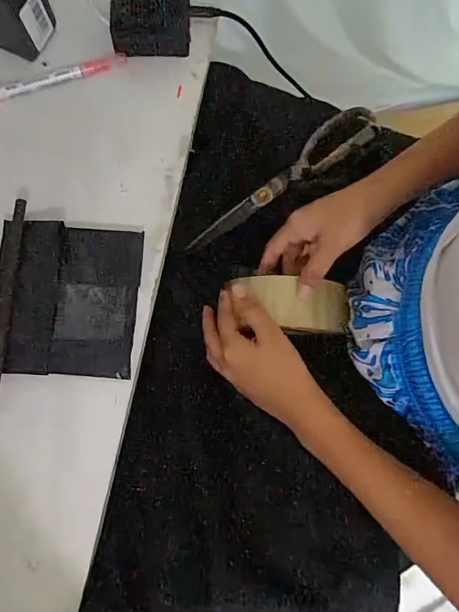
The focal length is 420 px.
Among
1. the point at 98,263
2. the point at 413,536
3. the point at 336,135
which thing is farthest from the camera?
the point at 336,135

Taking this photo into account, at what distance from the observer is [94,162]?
1.256ft

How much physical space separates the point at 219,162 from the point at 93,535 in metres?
0.382

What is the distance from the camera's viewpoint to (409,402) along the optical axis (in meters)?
0.377

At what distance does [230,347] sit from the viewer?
0.389m

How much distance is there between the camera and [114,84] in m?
0.394

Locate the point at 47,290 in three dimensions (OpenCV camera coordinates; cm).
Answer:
(-15.8, -1.5, 34.9)

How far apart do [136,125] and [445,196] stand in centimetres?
30.3

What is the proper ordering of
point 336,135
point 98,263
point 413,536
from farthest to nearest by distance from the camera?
1. point 336,135
2. point 98,263
3. point 413,536

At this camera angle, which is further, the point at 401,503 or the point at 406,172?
the point at 406,172

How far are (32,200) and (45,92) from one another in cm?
11.1

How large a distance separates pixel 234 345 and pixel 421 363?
0.498 feet

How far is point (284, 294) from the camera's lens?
1.329 ft

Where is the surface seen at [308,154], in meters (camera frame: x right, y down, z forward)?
(0.081, -0.163, 0.438)

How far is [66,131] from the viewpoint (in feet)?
1.249

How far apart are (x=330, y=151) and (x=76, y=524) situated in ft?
1.364

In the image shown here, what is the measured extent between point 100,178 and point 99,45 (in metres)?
0.149

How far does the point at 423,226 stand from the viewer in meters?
0.398

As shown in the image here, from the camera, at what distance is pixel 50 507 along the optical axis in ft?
1.134

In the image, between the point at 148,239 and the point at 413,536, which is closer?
the point at 413,536

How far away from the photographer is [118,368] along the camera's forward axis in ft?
1.176

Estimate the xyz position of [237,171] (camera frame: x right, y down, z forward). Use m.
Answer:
(0.008, -0.160, 0.478)
